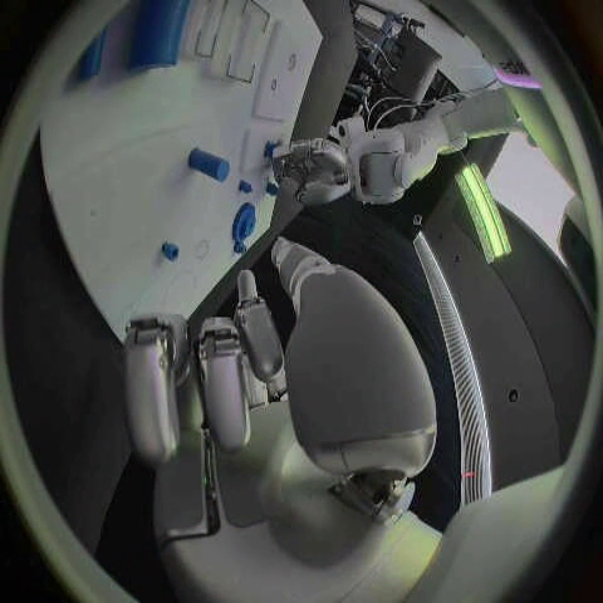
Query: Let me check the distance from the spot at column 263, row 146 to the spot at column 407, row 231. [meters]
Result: 3.26 metres
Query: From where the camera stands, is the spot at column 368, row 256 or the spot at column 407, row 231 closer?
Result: the spot at column 368, row 256
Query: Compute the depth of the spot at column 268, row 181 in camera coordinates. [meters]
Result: 0.31 metres
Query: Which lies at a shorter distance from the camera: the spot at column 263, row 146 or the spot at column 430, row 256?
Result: the spot at column 263, row 146
